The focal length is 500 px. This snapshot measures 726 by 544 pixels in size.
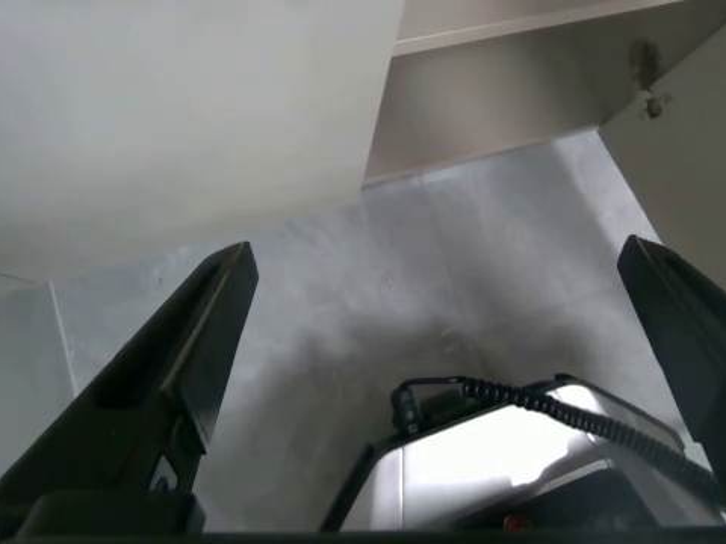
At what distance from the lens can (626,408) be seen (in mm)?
503

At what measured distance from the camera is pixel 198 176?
468 mm

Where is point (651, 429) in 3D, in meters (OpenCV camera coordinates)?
(0.306, 0.168, 0.497)

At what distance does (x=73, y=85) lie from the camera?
30.4cm

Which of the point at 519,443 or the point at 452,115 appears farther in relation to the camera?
the point at 452,115

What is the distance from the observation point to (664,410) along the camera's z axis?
2.523ft

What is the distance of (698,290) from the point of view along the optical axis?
0.099 metres

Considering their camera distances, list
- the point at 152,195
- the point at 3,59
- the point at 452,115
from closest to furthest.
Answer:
1. the point at 3,59
2. the point at 152,195
3. the point at 452,115

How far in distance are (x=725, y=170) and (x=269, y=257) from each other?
583 mm

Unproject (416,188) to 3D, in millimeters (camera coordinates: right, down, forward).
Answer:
(83, -129, 755)

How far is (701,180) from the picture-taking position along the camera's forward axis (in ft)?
1.846

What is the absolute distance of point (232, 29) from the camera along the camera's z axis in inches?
11.53

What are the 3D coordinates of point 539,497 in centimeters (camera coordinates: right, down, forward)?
(18.2, 23.5, 49.3)

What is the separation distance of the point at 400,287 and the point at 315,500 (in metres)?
0.324

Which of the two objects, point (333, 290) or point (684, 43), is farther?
point (333, 290)

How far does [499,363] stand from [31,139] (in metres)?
0.626

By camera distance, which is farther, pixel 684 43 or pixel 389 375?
pixel 389 375

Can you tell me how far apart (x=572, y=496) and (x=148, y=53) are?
537mm

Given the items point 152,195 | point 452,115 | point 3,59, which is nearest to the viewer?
point 3,59

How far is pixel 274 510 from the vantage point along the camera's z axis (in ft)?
2.244

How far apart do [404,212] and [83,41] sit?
523mm

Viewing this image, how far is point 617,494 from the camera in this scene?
1.628ft

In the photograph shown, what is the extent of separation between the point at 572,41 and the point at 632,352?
49.5 cm
